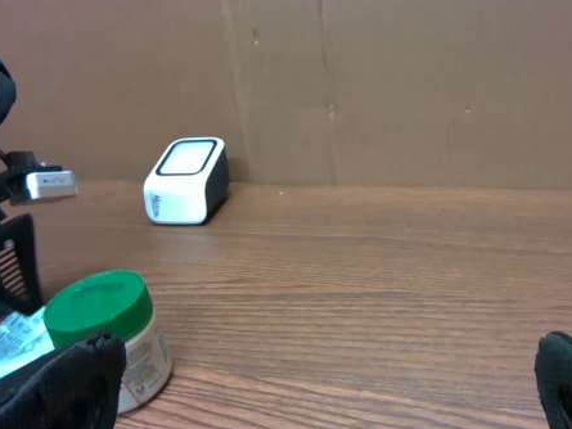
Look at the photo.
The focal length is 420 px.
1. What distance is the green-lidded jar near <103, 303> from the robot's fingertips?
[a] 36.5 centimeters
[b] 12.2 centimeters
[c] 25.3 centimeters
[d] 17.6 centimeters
c
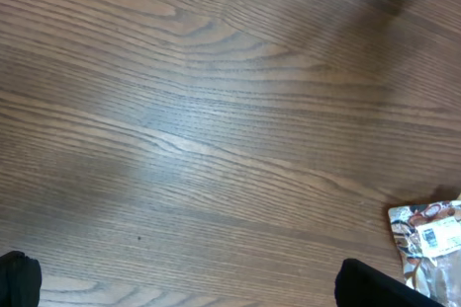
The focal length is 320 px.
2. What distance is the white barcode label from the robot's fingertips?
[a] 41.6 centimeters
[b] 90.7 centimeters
a
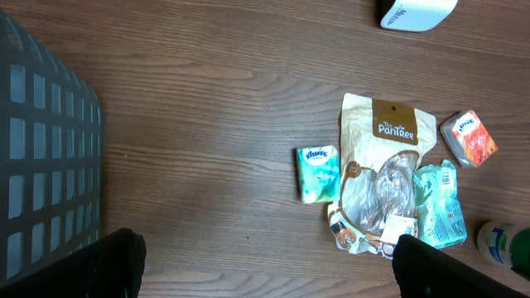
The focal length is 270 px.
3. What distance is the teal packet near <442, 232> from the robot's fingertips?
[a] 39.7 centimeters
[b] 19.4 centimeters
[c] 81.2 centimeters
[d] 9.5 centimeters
a
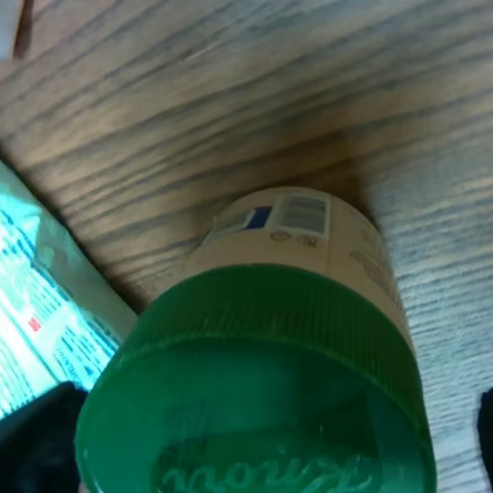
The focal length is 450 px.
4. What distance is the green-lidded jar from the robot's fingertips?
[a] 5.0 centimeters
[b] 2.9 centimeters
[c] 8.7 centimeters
b
